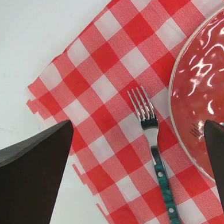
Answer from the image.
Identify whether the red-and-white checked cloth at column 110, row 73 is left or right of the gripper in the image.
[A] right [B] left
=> B
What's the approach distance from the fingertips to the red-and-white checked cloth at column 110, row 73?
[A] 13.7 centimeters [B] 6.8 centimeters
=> A
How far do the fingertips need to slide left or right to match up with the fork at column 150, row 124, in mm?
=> Right by 15 millimeters
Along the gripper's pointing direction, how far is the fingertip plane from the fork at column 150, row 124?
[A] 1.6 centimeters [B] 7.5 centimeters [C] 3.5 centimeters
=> B
